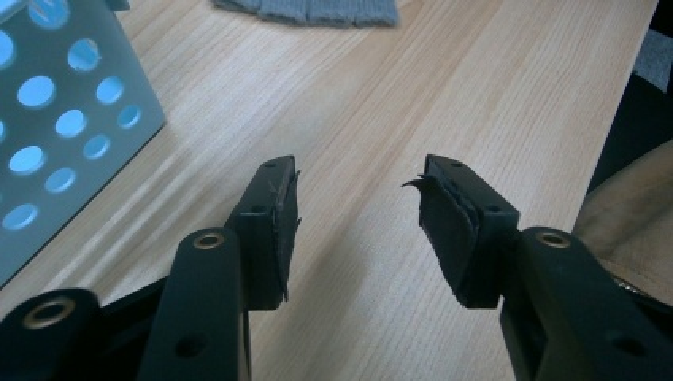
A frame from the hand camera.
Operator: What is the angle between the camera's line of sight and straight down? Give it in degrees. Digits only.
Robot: 22
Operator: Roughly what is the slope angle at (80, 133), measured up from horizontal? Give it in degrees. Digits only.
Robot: 87
